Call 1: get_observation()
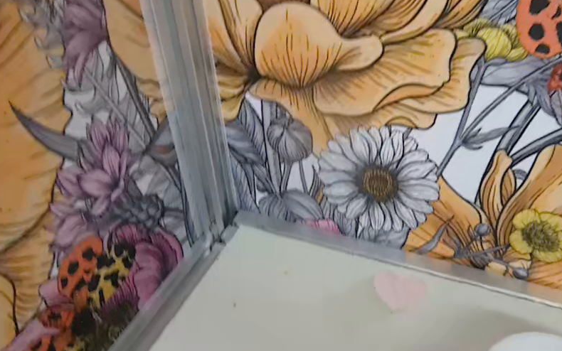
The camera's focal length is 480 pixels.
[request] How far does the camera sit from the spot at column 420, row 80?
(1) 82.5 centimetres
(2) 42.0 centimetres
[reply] 2
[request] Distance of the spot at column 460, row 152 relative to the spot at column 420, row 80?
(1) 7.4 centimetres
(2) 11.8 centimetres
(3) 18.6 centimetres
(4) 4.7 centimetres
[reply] 1
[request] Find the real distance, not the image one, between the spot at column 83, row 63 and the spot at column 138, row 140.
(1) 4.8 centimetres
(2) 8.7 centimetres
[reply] 2
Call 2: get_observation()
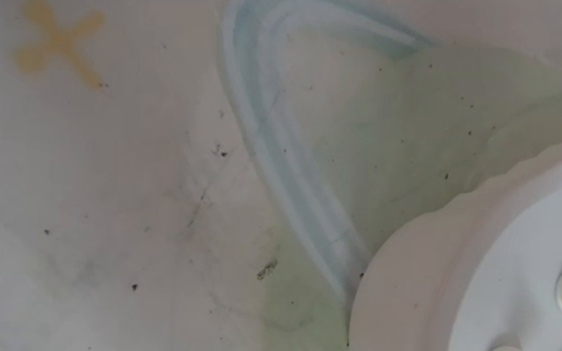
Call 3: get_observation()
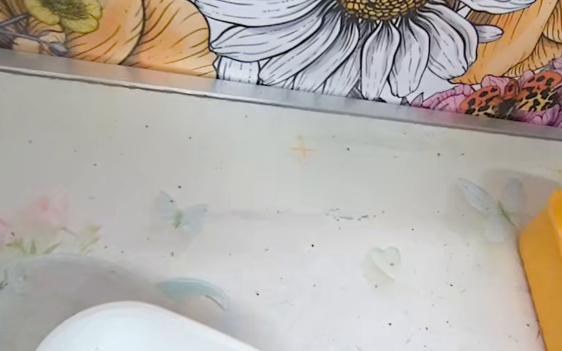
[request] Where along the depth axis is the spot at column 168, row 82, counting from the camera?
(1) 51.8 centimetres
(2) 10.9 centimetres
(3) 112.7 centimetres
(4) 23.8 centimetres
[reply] 1
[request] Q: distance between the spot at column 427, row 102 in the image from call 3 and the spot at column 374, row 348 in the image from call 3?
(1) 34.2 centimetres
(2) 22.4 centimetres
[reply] 1
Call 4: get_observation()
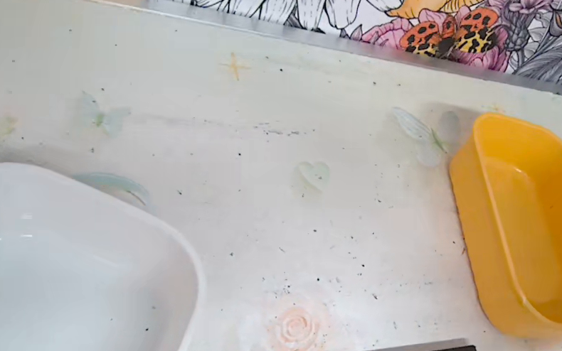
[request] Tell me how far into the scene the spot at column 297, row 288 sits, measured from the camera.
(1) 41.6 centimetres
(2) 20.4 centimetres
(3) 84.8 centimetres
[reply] 1
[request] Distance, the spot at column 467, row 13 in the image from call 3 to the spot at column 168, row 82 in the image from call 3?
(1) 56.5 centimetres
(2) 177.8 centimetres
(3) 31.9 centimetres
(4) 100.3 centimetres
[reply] 3
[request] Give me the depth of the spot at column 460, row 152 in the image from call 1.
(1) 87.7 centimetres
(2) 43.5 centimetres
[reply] 2
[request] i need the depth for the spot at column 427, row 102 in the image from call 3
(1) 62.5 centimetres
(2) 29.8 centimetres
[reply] 1
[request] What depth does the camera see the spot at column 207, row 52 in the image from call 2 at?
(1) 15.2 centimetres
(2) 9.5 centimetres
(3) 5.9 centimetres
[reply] 1
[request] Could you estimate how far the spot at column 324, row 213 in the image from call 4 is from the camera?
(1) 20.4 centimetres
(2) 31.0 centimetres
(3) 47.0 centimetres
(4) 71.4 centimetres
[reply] 3
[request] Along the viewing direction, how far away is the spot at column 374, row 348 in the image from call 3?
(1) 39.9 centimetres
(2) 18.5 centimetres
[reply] 1
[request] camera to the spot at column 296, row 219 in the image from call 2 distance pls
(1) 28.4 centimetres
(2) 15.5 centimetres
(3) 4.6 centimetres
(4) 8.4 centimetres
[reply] 2
